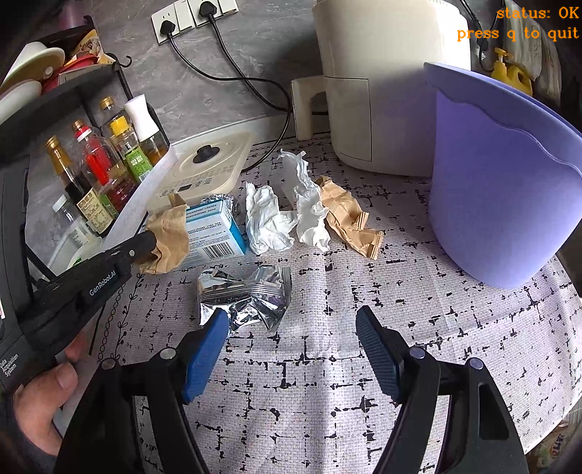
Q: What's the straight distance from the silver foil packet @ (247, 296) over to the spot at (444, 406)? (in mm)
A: Around 176 mm.
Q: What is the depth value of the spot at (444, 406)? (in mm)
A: Around 103 mm.
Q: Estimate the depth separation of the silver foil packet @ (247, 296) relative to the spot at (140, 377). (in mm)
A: Around 108 mm.
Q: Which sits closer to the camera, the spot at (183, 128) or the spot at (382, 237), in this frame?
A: The spot at (382, 237).
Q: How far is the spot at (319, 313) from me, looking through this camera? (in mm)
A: Around 177 mm.
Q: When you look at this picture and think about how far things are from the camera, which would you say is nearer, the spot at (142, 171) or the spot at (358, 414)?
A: The spot at (358, 414).
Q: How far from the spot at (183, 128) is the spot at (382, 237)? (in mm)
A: Around 485 mm.
